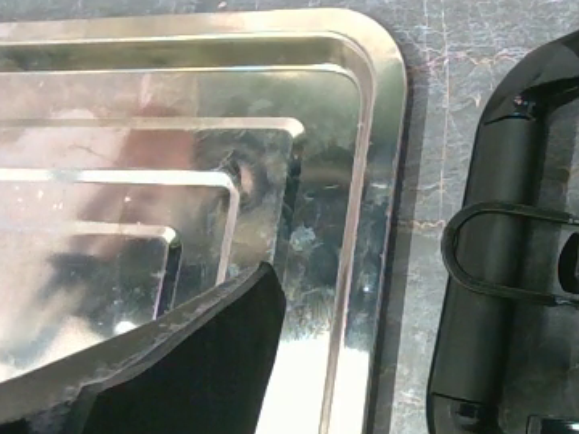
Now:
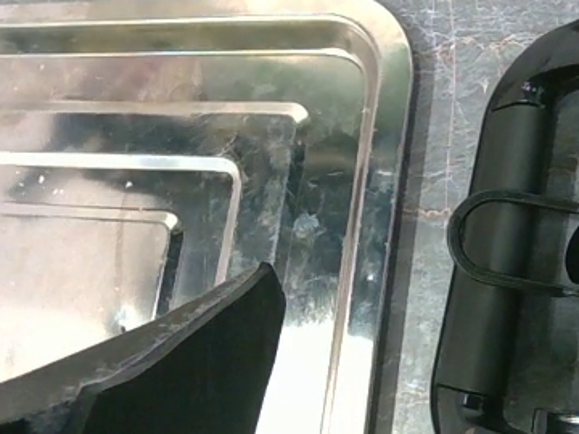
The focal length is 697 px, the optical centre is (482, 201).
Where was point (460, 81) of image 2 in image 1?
[453, 95]
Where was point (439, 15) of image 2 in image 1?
[433, 30]
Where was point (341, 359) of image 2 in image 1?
[338, 368]
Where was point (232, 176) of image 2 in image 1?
[229, 190]
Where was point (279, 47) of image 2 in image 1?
[275, 63]
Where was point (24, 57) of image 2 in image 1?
[23, 74]
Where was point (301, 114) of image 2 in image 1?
[297, 129]
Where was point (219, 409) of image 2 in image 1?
on the gripper
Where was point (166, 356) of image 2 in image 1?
on the gripper
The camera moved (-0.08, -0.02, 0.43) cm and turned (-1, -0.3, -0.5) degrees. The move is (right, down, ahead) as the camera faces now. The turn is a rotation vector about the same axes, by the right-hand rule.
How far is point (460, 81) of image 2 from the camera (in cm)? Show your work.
Same point in image 1: (453, 95)
Lens distortion: small
Corrected for the turn = (453, 95) rotated by (1, 0.3, 0.5) degrees = (458, 82)
Parallax in x = 458 - 460 = -2 px, too small to triangulate
Depth by eye ~ 24.8 cm
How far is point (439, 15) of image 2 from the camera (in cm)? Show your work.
Same point in image 1: (433, 30)
Lens distortion: small
Corrected for the turn = (433, 30) rotated by (1, 0.3, 0.5) degrees = (438, 17)
Parallax in y = 17 - 15 = 2 px, too small to triangulate
Depth by eye ~ 25.7 cm
